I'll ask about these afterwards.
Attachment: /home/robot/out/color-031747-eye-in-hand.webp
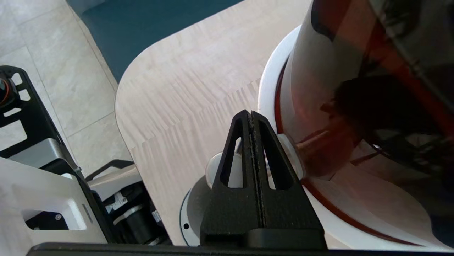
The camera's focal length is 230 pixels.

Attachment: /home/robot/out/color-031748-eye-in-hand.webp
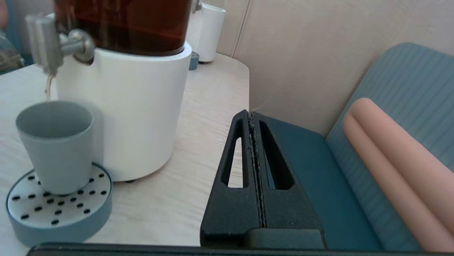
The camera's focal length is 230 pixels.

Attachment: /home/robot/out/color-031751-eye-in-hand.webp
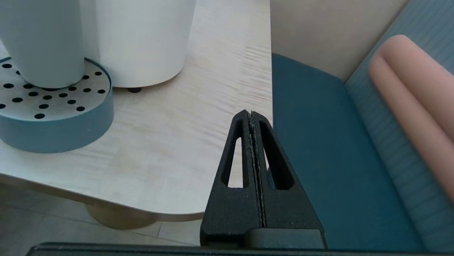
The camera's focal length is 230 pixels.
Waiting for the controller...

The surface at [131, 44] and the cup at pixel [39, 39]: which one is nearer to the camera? cup at pixel [39, 39]
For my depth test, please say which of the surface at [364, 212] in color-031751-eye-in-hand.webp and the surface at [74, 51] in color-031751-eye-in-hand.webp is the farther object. surface at [364, 212] in color-031751-eye-in-hand.webp
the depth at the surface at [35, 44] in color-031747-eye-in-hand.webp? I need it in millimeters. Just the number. 1590
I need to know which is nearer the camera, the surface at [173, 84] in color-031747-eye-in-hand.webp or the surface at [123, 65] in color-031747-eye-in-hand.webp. surface at [173, 84] in color-031747-eye-in-hand.webp
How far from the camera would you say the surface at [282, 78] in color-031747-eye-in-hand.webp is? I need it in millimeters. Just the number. 171
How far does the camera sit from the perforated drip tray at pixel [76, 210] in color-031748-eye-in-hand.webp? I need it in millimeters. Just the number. 304
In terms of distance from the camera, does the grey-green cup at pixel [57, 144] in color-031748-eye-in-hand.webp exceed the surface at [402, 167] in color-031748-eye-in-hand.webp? no
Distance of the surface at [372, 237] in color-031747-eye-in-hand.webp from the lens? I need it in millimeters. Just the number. 141
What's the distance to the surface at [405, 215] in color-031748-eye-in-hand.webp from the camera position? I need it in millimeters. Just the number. 796
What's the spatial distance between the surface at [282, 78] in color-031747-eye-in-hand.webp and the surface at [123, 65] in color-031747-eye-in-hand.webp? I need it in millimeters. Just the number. 842
